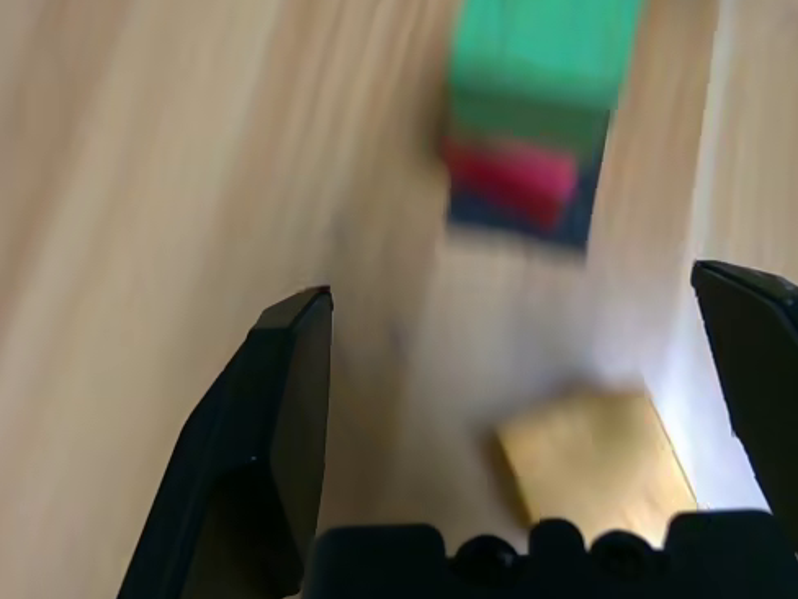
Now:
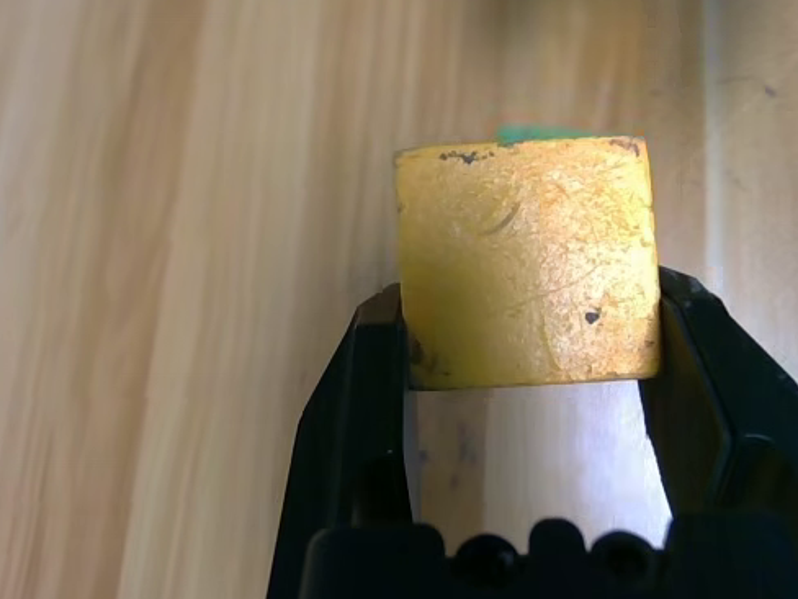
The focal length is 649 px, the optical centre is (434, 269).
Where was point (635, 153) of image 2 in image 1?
moved
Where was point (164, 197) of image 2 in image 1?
[119, 33]
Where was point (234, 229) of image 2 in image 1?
[190, 78]
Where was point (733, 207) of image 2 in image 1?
[739, 132]
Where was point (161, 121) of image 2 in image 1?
out of view
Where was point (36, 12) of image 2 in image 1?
out of view
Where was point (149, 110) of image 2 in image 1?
out of view
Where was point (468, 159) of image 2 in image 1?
moved
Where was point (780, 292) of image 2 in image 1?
[778, 230]
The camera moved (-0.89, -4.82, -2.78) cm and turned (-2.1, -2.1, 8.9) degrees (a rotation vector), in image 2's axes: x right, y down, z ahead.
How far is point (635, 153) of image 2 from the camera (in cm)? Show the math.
Match in image 1: it moved, so can't triangulate
Depth ≈ 10.8 cm
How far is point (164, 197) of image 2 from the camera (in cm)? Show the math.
Match in image 1: (119, 33)
Lens distortion: small
Corrected for the turn = (119, 33) rotated by (2.1, 2.1, -8.9) degrees = (110, 60)
Parallax in y = 60 - 197 = -137 px
Pixels from centre = 60 - 269 = -209 px
Depth = (focal length * move down - pixels from centre * move ahead) / parallax = (649 * (-4.82) - (-209) * (-2.78)) / (-137) = (-3128.18 - 581.02) / (-137) = -3709.2 / (-137) = 27.1 cm
